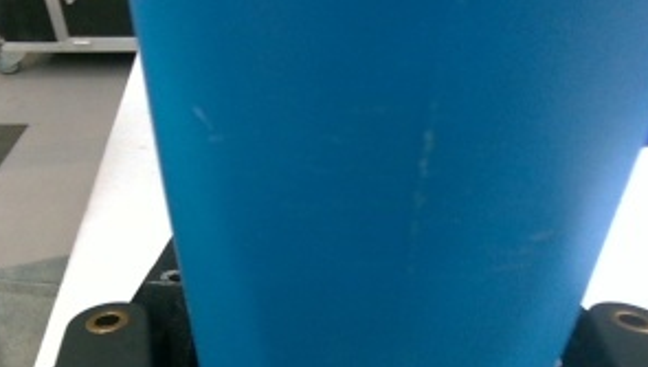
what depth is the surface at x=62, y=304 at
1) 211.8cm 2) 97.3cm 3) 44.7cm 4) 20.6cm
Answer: 4)
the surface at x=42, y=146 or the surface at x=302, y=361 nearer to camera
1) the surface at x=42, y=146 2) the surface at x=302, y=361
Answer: 2)
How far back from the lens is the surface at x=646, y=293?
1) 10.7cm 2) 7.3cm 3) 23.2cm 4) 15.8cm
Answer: 3)
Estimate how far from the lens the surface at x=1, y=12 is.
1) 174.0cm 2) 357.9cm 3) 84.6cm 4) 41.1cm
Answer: 1)
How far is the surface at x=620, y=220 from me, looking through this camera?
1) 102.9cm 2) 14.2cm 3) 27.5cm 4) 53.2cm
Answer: 3)
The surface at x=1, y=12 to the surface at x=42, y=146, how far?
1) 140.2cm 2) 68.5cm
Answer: 2)
